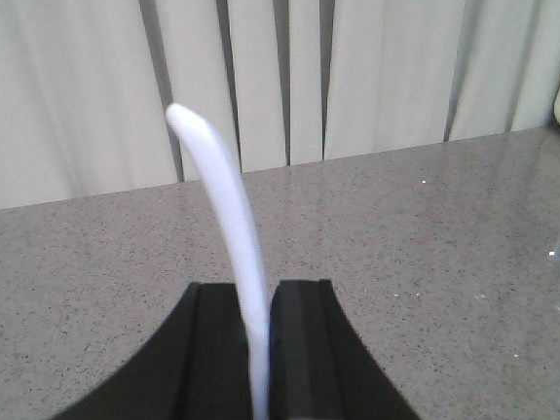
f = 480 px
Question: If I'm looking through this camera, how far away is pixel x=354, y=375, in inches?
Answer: 3 in

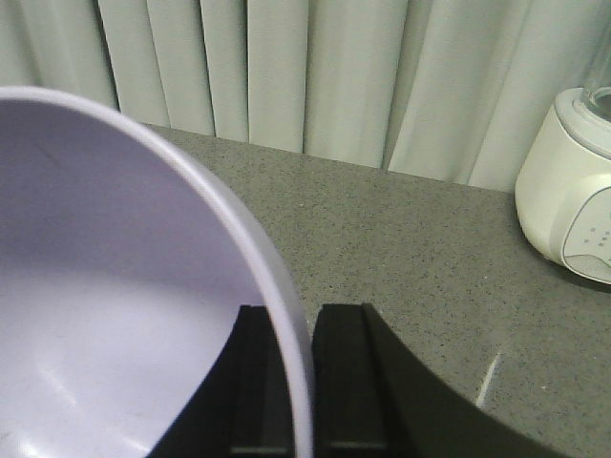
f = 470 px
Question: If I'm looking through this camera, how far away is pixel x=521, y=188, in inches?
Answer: 25 in

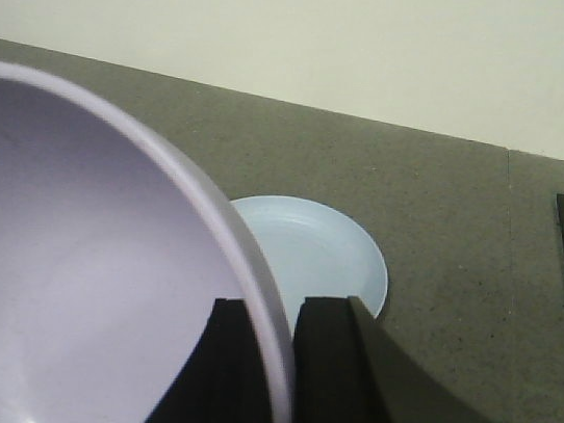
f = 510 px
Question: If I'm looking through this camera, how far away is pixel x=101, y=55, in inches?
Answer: 38 in

